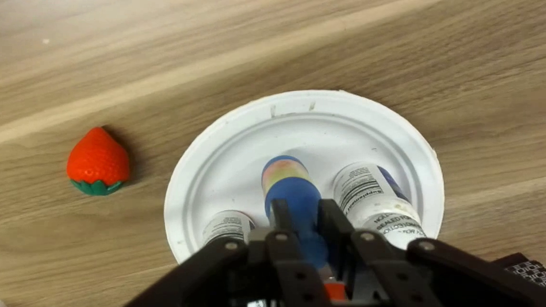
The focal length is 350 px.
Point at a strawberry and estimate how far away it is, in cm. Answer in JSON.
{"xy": [97, 162], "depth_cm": 24.1}
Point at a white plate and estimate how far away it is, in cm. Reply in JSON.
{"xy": [329, 127], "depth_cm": 25.6}
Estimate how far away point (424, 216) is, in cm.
27.3
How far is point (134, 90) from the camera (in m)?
0.257
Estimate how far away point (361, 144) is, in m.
0.265
